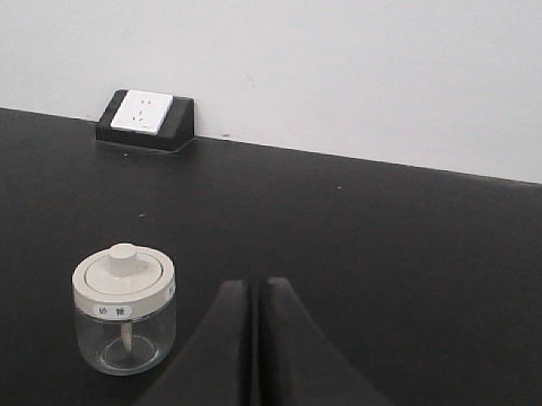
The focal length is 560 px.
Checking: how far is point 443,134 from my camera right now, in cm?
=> 86.5
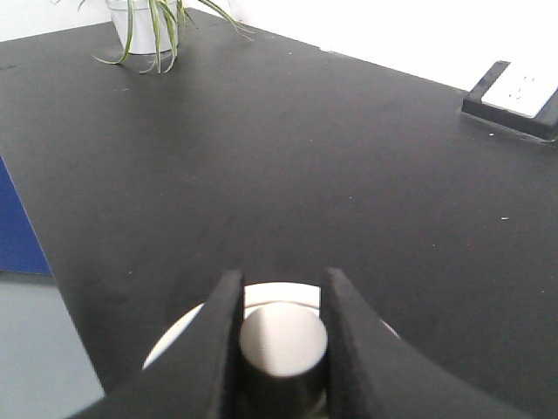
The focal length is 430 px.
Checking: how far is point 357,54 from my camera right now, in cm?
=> 101.2
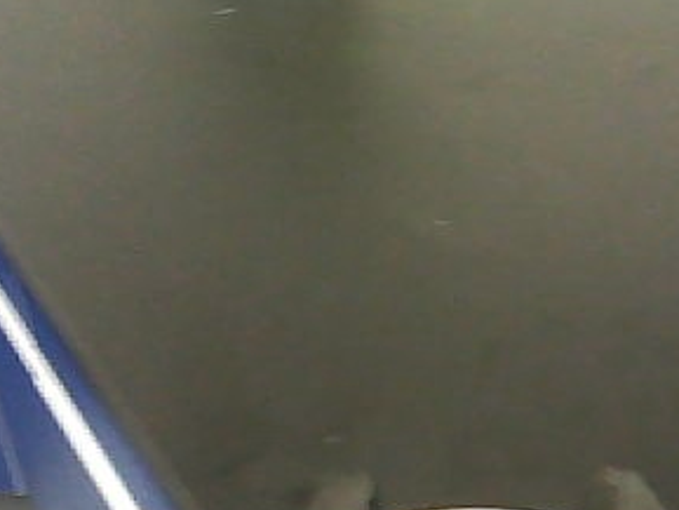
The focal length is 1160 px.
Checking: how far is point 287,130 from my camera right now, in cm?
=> 77.7
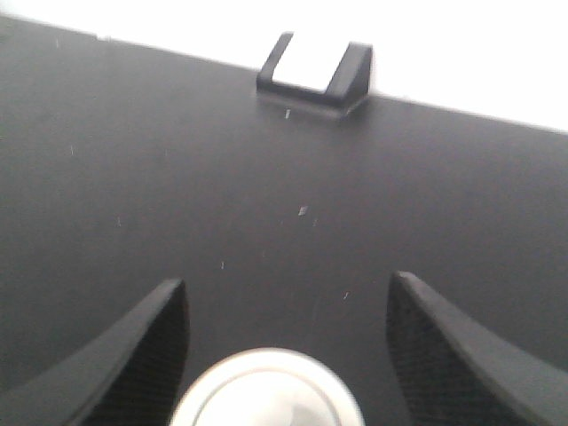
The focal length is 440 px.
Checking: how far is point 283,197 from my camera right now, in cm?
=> 44.6
